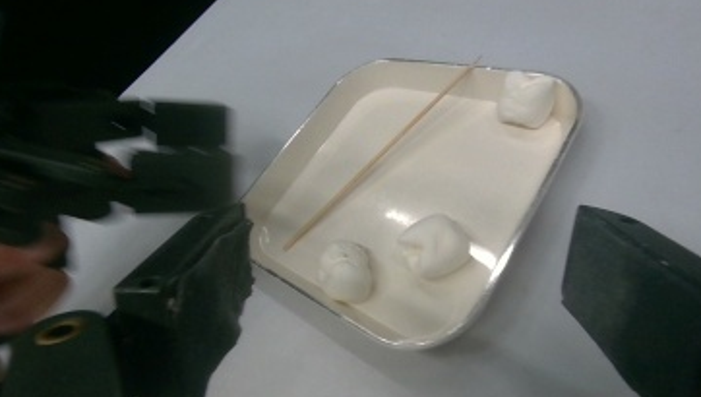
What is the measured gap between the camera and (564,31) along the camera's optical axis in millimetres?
243

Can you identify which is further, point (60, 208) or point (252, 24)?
point (252, 24)

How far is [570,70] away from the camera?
22.4 centimetres

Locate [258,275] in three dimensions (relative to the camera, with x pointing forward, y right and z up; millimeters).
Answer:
(232, -50, -43)

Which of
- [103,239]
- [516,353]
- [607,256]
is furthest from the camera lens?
[103,239]

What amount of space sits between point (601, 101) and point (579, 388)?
0.138 m

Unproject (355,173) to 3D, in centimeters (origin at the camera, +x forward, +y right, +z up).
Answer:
(24.4, 0.3, 1.4)

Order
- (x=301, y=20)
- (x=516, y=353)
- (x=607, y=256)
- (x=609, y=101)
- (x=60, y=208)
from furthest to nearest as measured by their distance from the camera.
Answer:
(x=301, y=20)
(x=609, y=101)
(x=60, y=208)
(x=516, y=353)
(x=607, y=256)

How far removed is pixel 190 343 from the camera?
0.071 meters

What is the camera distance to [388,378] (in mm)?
169

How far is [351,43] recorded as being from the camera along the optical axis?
1.102 ft

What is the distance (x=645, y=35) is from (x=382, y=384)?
0.725 feet

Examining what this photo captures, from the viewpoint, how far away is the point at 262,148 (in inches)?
11.85

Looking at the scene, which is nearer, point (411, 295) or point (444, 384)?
point (444, 384)

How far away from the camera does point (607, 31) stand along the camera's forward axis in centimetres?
22.9

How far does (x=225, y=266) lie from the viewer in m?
0.085

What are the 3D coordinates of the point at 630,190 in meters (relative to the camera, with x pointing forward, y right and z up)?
(0.171, 0.117, 0.003)

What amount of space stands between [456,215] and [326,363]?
9.0cm

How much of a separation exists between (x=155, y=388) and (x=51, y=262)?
0.168m

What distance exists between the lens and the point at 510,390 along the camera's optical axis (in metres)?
0.148

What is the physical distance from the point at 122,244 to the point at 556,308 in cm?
28.2

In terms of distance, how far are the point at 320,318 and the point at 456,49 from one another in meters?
0.193

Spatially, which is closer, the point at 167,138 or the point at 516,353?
the point at 516,353
